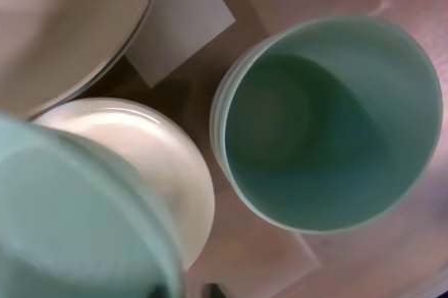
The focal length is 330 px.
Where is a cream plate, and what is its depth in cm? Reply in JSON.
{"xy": [16, 51], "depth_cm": 18.5}
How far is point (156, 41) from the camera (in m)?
0.22
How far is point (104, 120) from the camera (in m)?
0.19
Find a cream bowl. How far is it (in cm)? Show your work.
Location: (159, 153)
Edges: (83, 100), (211, 226)
Size in the image = √((211 - 83)² + (226 - 100)²) = 180 px
Physical size ≈ 10.7 cm
Distance = focal length · physical size / size in the image = 330 · 10.7 / 180 = 19.6 cm
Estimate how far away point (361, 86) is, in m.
0.14
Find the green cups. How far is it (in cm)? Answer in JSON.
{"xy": [321, 112], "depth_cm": 18.2}
